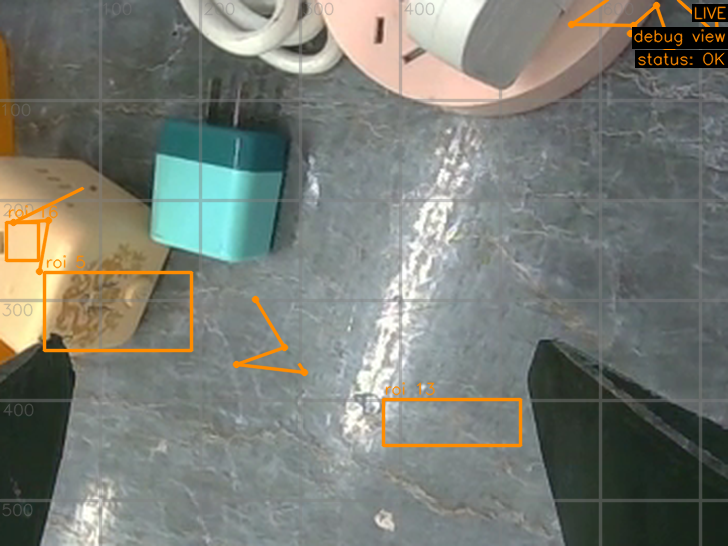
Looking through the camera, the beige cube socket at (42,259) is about 26.8 centimeters away.
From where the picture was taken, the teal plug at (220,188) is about 27.2 centimeters away.
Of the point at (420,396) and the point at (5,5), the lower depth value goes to the point at (420,396).
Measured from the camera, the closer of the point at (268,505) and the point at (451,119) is the point at (451,119).
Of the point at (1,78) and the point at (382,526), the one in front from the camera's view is the point at (382,526).
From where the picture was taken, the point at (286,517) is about 30.4 centimeters away.
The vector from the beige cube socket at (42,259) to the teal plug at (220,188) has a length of 6.4 centimeters.
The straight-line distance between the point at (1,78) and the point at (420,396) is 22.5 centimeters.
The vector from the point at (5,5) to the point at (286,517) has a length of 24.8 centimeters.
